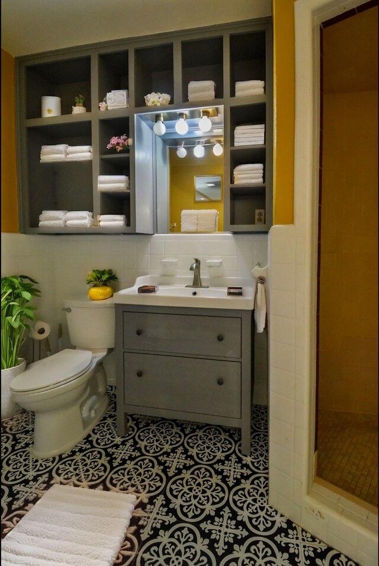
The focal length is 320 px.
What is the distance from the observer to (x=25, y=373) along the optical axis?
6.26 feet

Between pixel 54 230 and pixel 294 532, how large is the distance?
7.23ft

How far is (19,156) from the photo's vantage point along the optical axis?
2305 millimetres

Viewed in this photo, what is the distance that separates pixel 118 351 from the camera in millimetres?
2023

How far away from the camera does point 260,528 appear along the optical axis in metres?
1.42

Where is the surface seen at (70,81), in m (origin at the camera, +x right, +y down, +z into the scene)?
(-0.91, -1.53, 2.46)

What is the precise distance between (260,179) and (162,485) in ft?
5.90

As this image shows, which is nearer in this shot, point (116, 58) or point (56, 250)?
point (116, 58)

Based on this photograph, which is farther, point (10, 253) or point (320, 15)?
point (10, 253)

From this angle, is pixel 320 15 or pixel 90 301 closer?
pixel 320 15

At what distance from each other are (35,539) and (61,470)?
41cm

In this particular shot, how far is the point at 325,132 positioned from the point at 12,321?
199 centimetres

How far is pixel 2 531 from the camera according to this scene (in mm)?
1427

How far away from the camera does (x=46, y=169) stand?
249cm

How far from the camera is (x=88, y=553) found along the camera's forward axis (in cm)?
131

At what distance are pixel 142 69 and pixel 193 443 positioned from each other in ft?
8.15

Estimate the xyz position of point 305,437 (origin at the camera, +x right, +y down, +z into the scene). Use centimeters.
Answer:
(50, 66, 140)

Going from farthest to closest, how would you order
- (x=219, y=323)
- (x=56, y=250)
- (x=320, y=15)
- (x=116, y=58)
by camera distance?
1. (x=56, y=250)
2. (x=116, y=58)
3. (x=219, y=323)
4. (x=320, y=15)

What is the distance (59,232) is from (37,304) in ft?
1.99

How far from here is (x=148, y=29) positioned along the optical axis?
1985 mm

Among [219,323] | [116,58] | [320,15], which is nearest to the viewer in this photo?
[320,15]

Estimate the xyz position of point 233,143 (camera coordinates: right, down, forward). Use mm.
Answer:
(275, -871, 2020)

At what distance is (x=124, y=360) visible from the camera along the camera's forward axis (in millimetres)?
2027
